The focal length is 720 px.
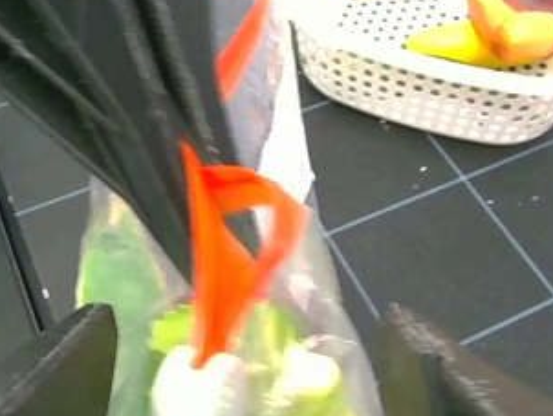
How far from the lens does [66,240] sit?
0.47 m

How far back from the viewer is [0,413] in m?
0.08

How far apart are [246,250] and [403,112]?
1.252 feet

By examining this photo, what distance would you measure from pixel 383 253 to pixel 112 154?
320mm

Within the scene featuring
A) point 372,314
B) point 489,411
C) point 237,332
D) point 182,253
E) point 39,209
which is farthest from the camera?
point 39,209

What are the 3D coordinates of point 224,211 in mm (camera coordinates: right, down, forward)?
(-10, 1, 143)

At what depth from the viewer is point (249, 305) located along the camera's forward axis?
13.1 cm

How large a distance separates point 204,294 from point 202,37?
0.05 metres

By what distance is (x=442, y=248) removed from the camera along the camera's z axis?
1.532 ft

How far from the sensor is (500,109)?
1.530 feet

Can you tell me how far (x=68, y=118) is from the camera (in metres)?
0.17

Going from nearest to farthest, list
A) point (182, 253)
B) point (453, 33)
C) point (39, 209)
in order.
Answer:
1. point (182, 253)
2. point (39, 209)
3. point (453, 33)

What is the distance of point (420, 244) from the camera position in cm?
46.8

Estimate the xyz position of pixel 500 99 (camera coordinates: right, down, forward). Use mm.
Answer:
(141, -68, 458)

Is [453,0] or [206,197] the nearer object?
[206,197]

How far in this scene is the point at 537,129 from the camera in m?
0.50

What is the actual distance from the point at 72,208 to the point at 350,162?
7.63 inches

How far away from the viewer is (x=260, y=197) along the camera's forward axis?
0.14m

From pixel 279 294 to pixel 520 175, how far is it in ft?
1.32

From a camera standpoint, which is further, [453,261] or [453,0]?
[453,0]

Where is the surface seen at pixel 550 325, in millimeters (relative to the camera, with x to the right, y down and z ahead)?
(166, 72, 436)

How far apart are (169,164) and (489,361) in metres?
0.33
